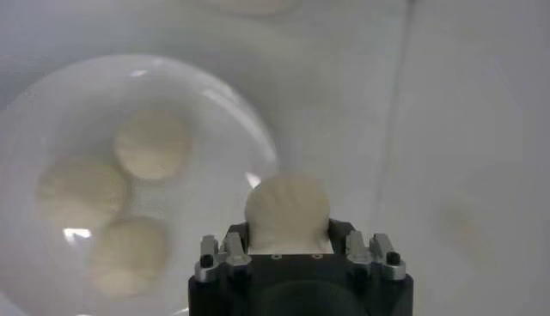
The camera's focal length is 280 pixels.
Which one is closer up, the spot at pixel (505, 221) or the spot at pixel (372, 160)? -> the spot at pixel (505, 221)
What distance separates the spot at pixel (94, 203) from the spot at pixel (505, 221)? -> 435 millimeters
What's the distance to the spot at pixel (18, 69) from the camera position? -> 284 millimeters
